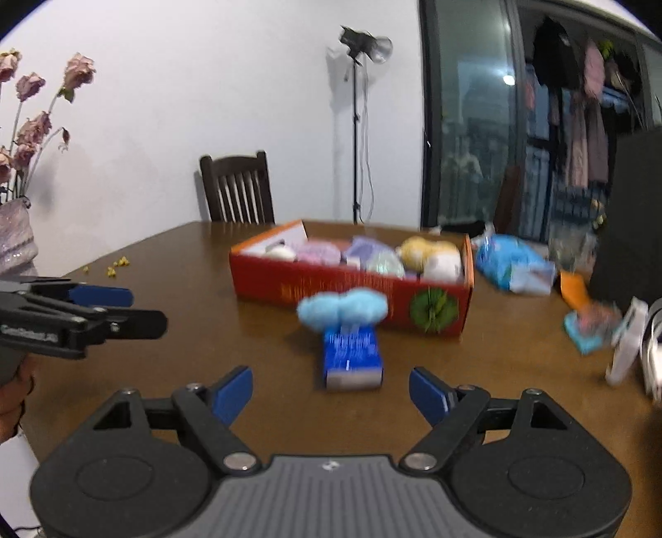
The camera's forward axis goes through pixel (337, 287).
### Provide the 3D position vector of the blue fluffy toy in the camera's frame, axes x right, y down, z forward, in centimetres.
2.9, 0.8, 30.0

